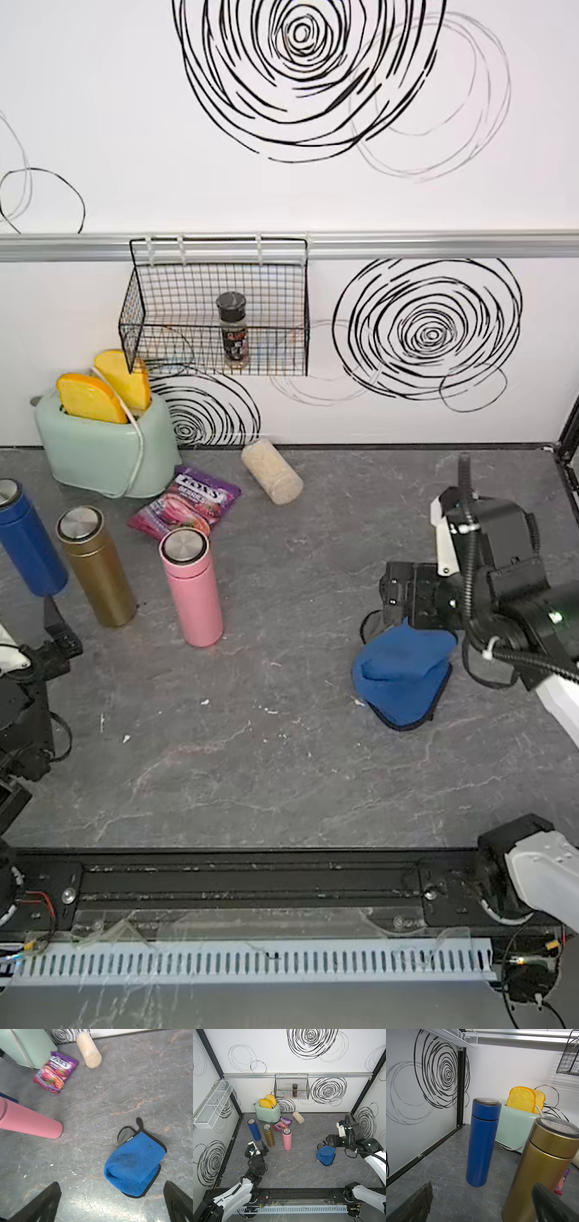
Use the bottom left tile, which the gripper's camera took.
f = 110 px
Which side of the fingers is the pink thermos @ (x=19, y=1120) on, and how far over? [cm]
23.2 cm to the left.

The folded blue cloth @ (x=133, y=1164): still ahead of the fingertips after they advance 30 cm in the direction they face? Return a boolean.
False

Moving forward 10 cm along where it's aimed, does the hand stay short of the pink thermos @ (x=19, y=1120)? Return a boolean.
True

